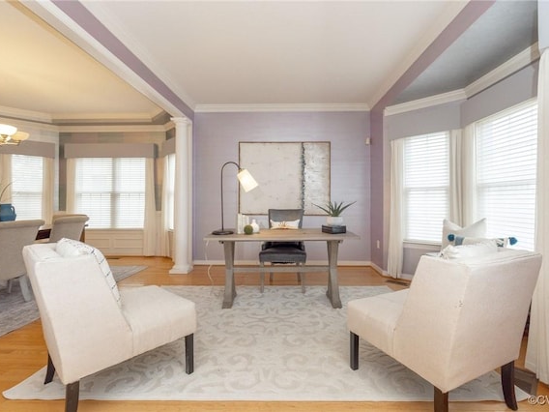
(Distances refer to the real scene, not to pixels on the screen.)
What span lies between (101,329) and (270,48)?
9.46 ft

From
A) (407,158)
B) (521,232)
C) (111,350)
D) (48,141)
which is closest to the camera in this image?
(111,350)

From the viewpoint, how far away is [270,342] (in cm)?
203

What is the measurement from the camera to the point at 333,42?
2.69m

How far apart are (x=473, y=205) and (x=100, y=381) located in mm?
3925

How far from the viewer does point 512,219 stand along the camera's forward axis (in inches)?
102

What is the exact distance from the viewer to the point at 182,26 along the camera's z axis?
249cm

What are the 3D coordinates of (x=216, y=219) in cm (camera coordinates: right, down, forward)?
(-101, 22, 454)

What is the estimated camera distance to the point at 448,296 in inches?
43.5

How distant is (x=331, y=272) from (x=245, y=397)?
1577 millimetres

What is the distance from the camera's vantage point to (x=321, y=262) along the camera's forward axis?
14.7ft

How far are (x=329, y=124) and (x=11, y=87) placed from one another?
4949mm

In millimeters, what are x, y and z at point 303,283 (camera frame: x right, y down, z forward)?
(340, 921, 3084)

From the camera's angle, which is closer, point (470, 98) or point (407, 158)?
point (470, 98)

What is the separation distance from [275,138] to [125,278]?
10.4 feet

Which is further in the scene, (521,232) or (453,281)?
(521,232)

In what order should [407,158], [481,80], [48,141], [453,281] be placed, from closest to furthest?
[453,281] → [481,80] → [407,158] → [48,141]

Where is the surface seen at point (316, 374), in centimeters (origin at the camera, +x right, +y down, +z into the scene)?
(27, 107, 165)

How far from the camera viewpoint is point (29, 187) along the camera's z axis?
506 cm

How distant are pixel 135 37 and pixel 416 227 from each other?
4116 mm

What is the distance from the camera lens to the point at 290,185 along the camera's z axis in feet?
14.7

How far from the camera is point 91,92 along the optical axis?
13.7ft

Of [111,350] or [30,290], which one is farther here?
[30,290]
